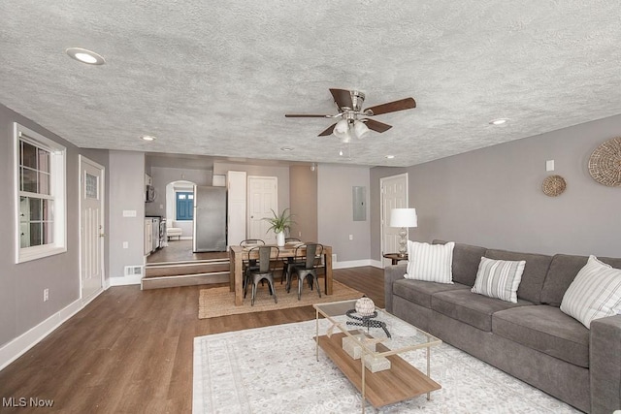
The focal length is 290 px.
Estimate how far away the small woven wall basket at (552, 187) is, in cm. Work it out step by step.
Edges: (541, 186), (566, 186)
Actual size ~ 30.0 cm
Size in the image = 566 - 541 = 25 px
Depth = focal length * actual size / size in the image = 290 * 30.0 / 25 = 348.0 cm
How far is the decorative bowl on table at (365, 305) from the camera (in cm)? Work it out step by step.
Edges: (354, 306), (375, 306)
Actual size ~ 17.7 cm
Size in the image = 375 - 354 = 21 px
Depth = focal length * actual size / size in the image = 290 * 17.7 / 21 = 244.4 cm
